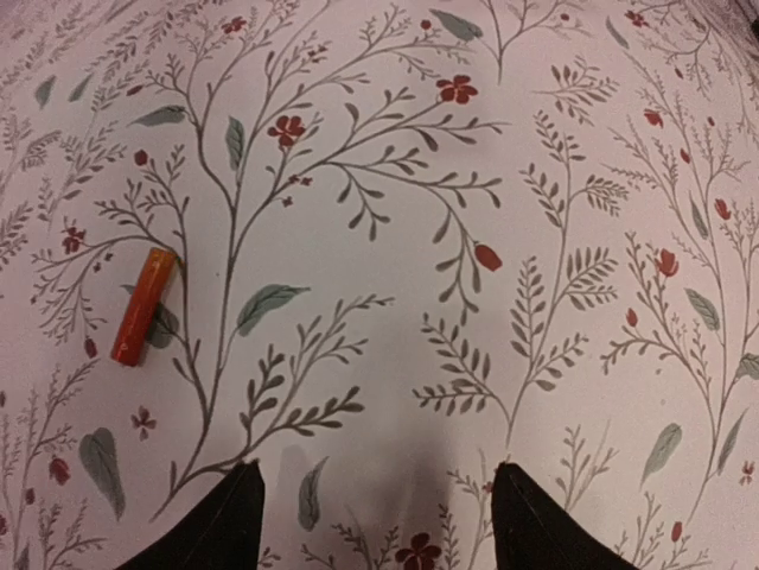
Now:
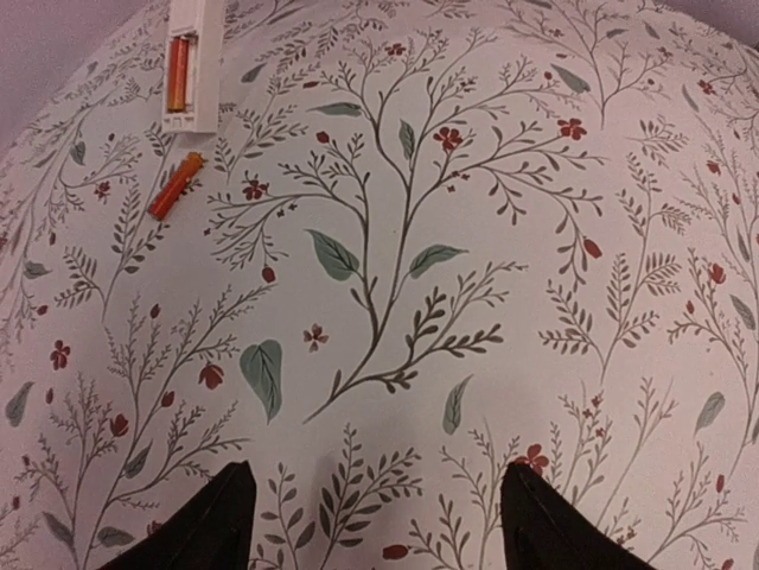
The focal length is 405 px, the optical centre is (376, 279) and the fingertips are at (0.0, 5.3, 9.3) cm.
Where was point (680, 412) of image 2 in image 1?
[620, 461]
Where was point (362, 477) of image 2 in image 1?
out of view
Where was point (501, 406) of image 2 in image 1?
[369, 493]
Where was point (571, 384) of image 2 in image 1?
[463, 453]
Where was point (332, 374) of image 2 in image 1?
[167, 466]
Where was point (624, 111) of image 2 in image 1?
[529, 56]
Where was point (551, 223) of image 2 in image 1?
[426, 229]
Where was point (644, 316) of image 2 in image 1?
[566, 343]
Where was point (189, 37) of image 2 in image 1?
out of view
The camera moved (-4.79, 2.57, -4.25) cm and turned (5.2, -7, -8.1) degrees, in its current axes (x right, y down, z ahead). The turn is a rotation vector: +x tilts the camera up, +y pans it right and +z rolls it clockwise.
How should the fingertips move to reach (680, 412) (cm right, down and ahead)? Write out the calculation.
Match in image 1: (620, 461)
Lens distortion: noticeable, but triangulation still works here
Without the rotation = (620, 461) rotated by (-5.2, 7, 8.1) degrees = (673, 567)
Disparity in y = 567 − 412 = 155 px
Pixels from centre = 567 − 279 = 288 px
Depth = (focal length × move down − pixels from centre × move ahead) ÷ disparity = (405 × 2.57 − 288 × (-4.25)) ÷ 155 = (1040.85 − (-1224)) ÷ 155 = 2264.85 ÷ 155 = 14.6 cm
Right of the camera ≈ 14.2 cm
Down from the camera ≈ 6.3 cm
Offset = (right, down, depth) − fingertips = (14.2, 6.3, 14.6) − (0.0, 5.3, 9.3) = (14.2, 1.0, 5.3) cm
Between the fingers? no
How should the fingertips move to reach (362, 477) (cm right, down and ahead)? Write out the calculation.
Match in image 1: out of view, so can't triangulate
Estimated depth ≈ 14.2 cm
Right of the camera ≈ -0.5 cm
Down from the camera ≈ 7.6 cm
Offset = (right, down, depth) − fingertips = (-0.5, 7.6, 14.2) − (0.0, 5.3, 9.3) = (-0.5, 2.3, 4.9) cm
Between the fingers? no
